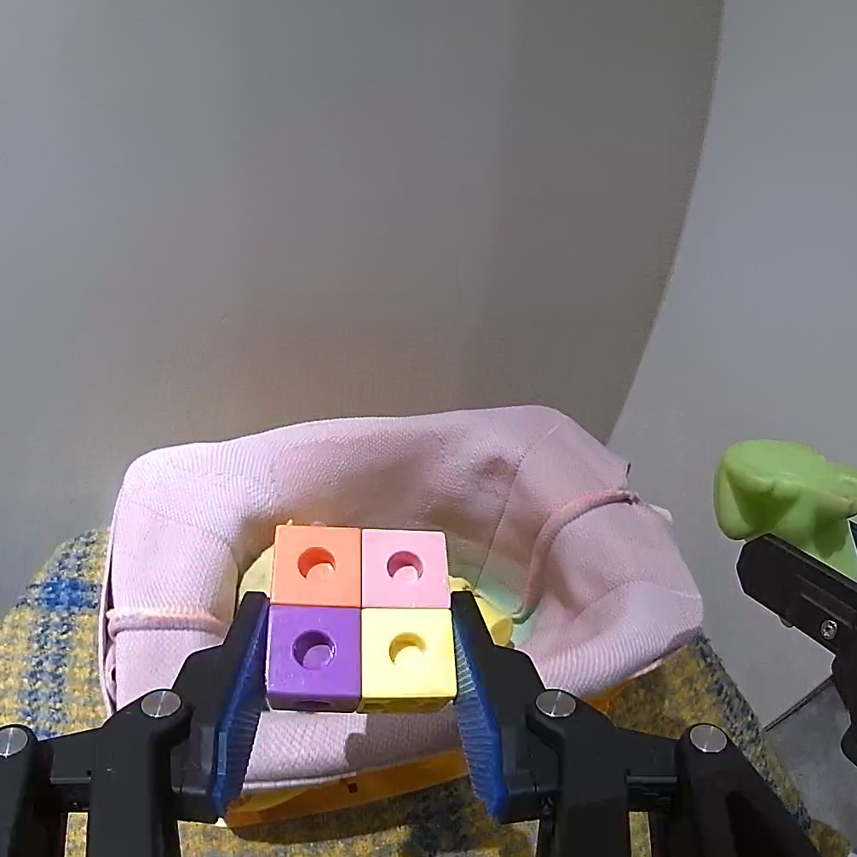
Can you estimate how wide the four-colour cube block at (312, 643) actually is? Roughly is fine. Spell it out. Two centimetres
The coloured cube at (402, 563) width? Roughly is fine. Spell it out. Two centimetres
